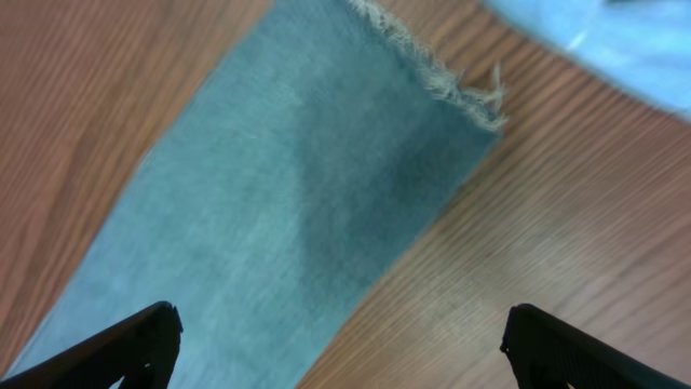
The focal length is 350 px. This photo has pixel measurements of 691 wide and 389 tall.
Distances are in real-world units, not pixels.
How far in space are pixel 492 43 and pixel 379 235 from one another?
12.3 centimetres

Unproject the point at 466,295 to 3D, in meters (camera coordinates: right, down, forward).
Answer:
(0.079, 0.065, 0.221)

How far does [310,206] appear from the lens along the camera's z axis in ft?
0.715

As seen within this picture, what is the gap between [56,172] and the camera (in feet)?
0.768

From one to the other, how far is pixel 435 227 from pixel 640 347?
0.492 feet

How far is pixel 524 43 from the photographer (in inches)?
7.08

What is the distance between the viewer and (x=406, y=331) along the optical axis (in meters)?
0.233

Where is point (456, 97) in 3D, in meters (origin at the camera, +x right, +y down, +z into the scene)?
(0.062, -0.052, 0.191)

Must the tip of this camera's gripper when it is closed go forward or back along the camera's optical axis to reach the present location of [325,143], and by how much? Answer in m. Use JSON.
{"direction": "forward", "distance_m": 0.111}

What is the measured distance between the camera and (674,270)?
20.1cm

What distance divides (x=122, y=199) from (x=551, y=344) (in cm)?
25.1

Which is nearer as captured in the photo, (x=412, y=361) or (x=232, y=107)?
(x=232, y=107)

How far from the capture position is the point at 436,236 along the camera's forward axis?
213mm

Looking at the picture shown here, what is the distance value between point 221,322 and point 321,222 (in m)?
0.108

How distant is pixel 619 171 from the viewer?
0.190 meters

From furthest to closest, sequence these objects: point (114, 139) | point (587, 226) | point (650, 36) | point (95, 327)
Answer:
point (95, 327)
point (114, 139)
point (587, 226)
point (650, 36)

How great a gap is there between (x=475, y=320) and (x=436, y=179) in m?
0.098

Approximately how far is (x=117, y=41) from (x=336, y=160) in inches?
5.82

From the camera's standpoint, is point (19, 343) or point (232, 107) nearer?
point (232, 107)

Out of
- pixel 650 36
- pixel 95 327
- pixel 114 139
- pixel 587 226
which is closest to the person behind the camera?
pixel 650 36

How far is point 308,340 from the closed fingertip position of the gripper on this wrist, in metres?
0.167

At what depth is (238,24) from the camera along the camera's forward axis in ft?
0.638

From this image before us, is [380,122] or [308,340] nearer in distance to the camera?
[380,122]

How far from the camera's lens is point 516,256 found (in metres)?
0.211

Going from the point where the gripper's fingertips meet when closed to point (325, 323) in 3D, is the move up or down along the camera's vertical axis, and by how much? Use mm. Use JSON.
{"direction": "down", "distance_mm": 55}

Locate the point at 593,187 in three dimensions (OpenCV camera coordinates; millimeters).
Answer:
(141, -3, 194)

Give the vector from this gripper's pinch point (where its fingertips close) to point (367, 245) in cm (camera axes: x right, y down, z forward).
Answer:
(1.6, -0.2, 12.6)
